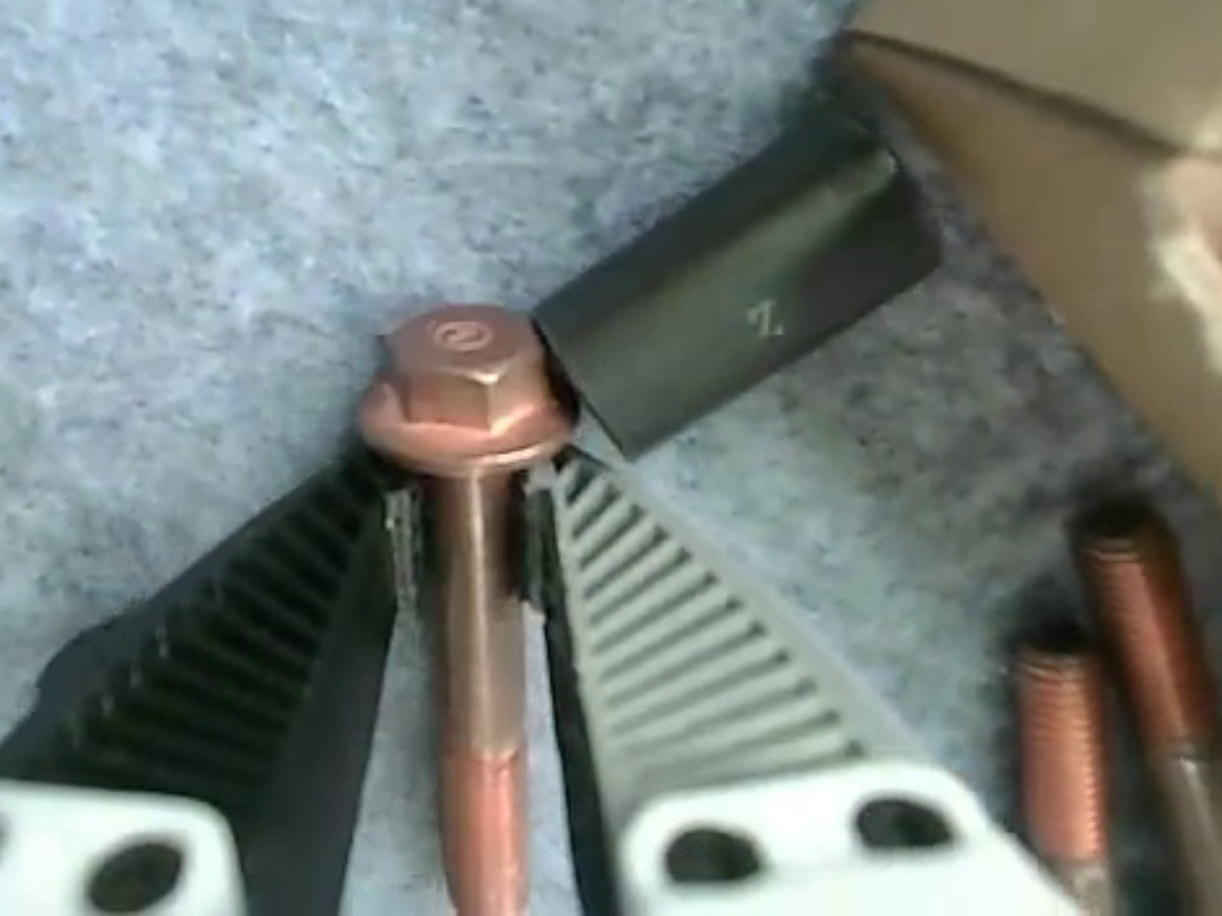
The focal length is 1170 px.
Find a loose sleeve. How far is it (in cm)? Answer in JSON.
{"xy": [738, 297], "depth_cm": 10.5}
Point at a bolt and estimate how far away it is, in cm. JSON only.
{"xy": [478, 712], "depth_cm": 11.8}
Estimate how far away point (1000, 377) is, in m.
0.125
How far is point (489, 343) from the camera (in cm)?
10.9
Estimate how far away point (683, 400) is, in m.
0.107
